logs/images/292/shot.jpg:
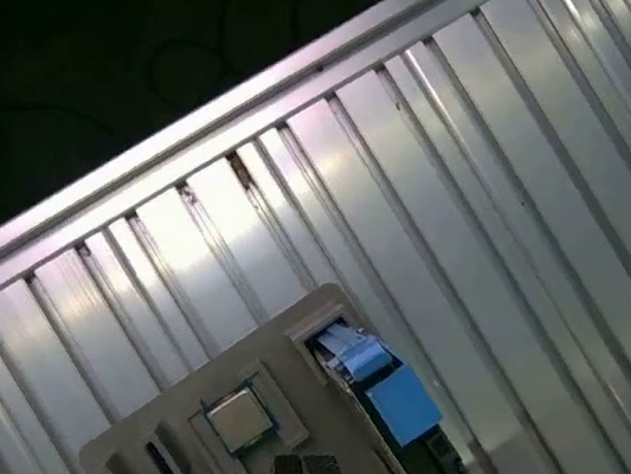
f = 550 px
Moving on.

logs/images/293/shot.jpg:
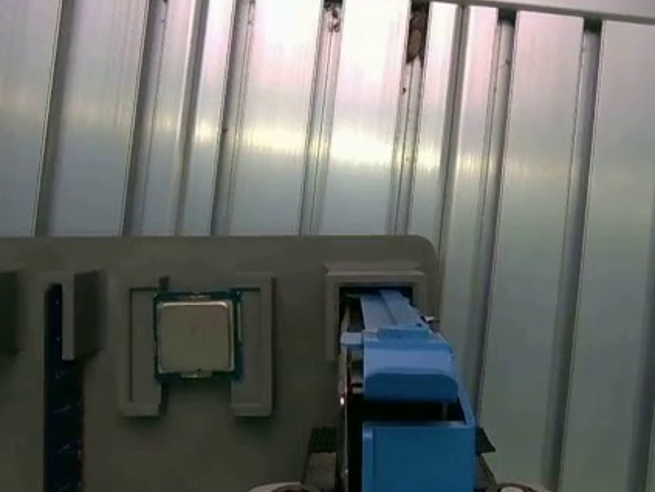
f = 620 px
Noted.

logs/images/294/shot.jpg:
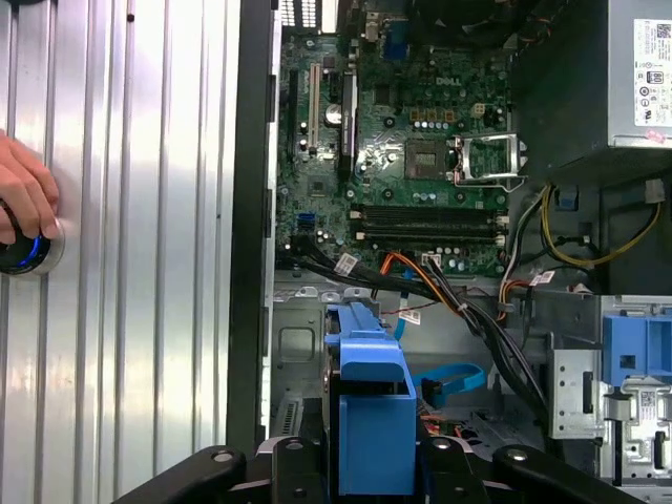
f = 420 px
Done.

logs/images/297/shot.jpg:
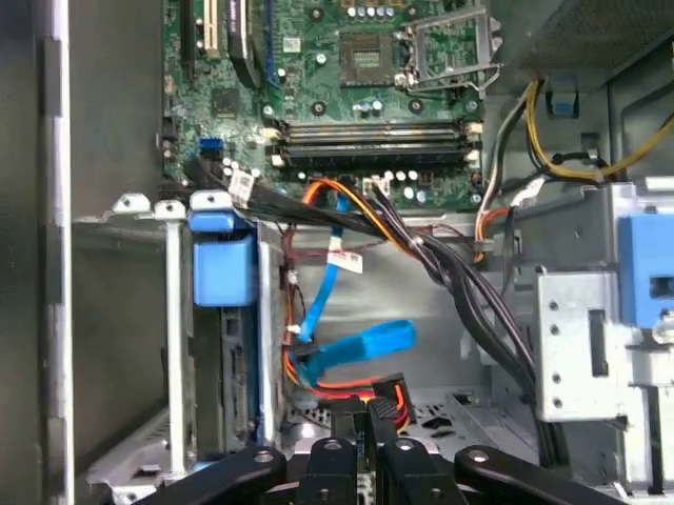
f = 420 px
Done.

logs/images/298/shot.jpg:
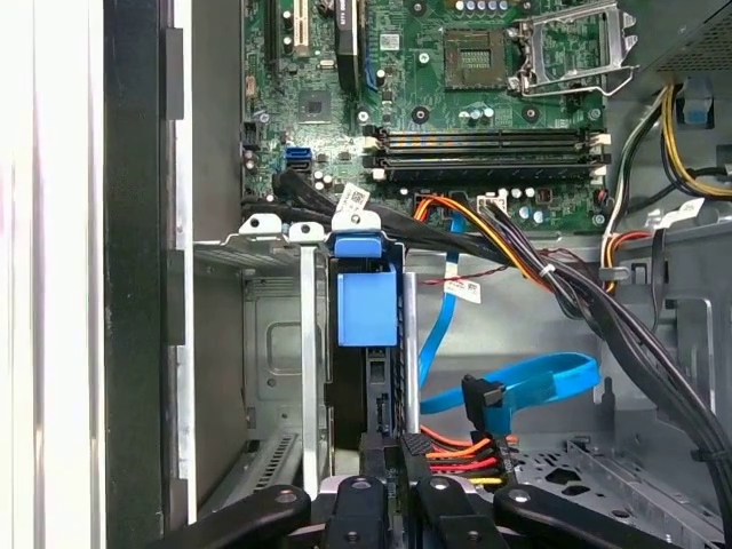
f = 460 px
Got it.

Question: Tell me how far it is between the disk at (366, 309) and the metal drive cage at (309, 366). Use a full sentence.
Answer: The vector from the disk at (366, 309) to the metal drive cage at (309, 366) has a length of 3.0 cm.

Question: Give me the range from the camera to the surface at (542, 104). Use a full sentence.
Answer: From the lens, the surface at (542, 104) is about 30.6 cm away.

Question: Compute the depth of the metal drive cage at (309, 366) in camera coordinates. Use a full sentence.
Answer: The depth of the metal drive cage at (309, 366) is 16.5 cm.

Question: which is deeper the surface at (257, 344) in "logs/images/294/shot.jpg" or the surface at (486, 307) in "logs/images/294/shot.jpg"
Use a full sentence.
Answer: Of the surface at (257, 344) in "logs/images/294/shot.jpg" and the surface at (486, 307) in "logs/images/294/shot.jpg", the one with the larger depth is the surface at (486, 307) in "logs/images/294/shot.jpg".

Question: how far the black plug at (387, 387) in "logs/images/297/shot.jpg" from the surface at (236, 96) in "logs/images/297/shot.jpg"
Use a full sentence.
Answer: Taking depth into account, the black plug at (387, 387) in "logs/images/297/shot.jpg" and the surface at (236, 96) in "logs/images/297/shot.jpg" are 24.7 cm apart.

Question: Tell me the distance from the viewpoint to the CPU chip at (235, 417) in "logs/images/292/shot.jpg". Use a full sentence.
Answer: The CPU chip at (235, 417) in "logs/images/292/shot.jpg" is at a depth of 34.4 cm.

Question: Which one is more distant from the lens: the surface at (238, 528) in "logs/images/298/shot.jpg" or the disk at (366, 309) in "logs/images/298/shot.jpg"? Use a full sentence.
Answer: Depth comparison of the surface at (238, 528) in "logs/images/298/shot.jpg" and the disk at (366, 309) in "logs/images/298/shot.jpg": the farther is the disk at (366, 309) in "logs/images/298/shot.jpg".

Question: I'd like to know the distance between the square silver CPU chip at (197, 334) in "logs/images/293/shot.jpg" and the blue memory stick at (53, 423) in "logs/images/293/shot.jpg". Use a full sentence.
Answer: A straight line from the square silver CPU chip at (197, 334) in "logs/images/293/shot.jpg" to the blue memory stick at (53, 423) in "logs/images/293/shot.jpg" would be 6.7 cm long.

